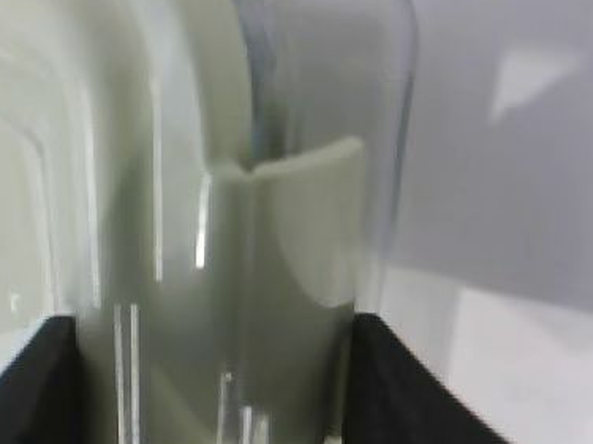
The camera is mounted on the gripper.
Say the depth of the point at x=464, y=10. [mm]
120 mm
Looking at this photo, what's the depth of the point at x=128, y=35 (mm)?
90 mm
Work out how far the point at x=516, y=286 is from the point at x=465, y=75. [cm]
3.4 cm
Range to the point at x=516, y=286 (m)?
0.127 m
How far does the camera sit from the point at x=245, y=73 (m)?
0.089 m
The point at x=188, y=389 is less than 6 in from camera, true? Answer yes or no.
yes
